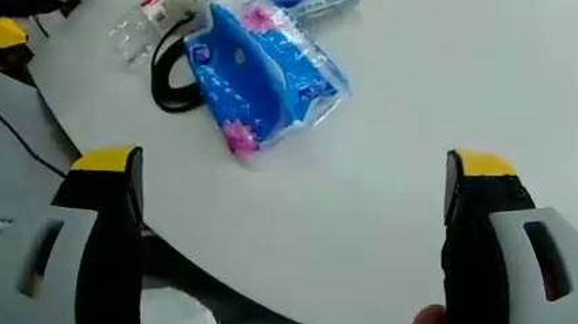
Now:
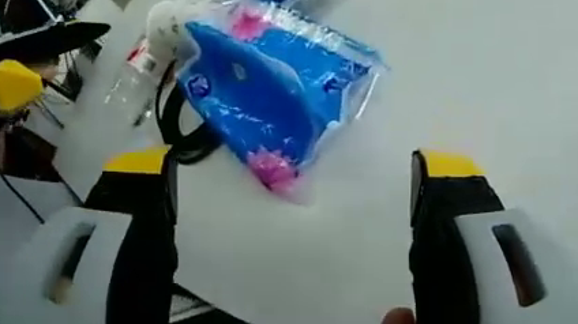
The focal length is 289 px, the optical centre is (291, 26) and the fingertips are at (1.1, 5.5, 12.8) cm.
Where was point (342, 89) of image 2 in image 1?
[312, 98]
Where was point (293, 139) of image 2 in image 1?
[263, 122]
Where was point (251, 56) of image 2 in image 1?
[252, 48]
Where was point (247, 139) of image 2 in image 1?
[228, 109]
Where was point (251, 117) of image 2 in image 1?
[236, 94]
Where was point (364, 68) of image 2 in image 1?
[334, 90]
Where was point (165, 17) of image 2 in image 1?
out of view
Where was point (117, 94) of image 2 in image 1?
[122, 31]
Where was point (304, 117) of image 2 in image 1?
[277, 109]
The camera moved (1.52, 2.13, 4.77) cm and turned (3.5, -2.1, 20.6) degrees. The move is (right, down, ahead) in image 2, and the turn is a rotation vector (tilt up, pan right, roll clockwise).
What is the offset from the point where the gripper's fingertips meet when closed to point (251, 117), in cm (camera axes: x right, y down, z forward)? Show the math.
Same point in image 1: (236, 94)
Lens distortion: small
Without the rotation = (236, 94) rotated by (-3.5, 2.1, -20.6) degrees = (277, 126)
Shift in x = 277 - 251 = 26 px
Pixels from centre = 277 - 291 = -14 px
Depth = (focal length * move right - pixels from centre * move ahead) / shift = (289 * 1.52 - (-14) * 4.77) / 26 = (439.28 - (-66.78)) / 26 = 506.06 / 26 = 19.5 cm
Right of the camera ~ -2.8 cm
Down from the camera ~ 6.4 cm
From the fingertips = (right, down, depth) - fingertips = (-2.8, 6.4, 19.5) - (1.1, 5.5, 12.8) = (-3.9, 0.9, 6.7) cm
Between the fingers? no
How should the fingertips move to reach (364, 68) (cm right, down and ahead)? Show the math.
Same point in image 1: (334, 90)
Lens distortion: small
Without the rotation = (334, 90) rotated by (-3.5, 2.1, -20.6) degrees = (369, 87)
Shift in y = 87 - 68 = 19 px
Pixels from centre = 87 - 26 = 61 px
Depth = (focal length * move down - pixels from centre * move ahead) / shift = (289 * 2.13 - 61 * 4.77) / 19 = (615.57 - 290.97) / 19 = 324.6 / 19 = 17.1 cm
Right of the camera ~ 4.5 cm
Down from the camera ~ 2.6 cm
From the fingertips = (right, down, depth) - fingertips = (4.5, 2.6, 17.1) - (1.1, 5.5, 12.8) = (3.4, -2.9, 4.3) cm
Between the fingers? no
